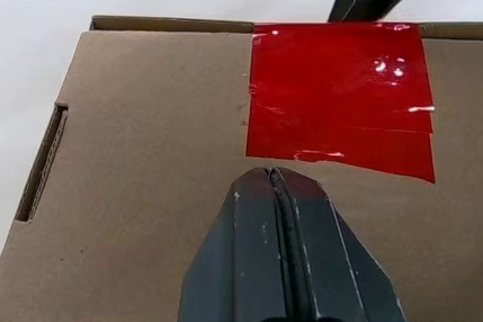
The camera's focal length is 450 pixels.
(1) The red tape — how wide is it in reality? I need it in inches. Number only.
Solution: 1.8
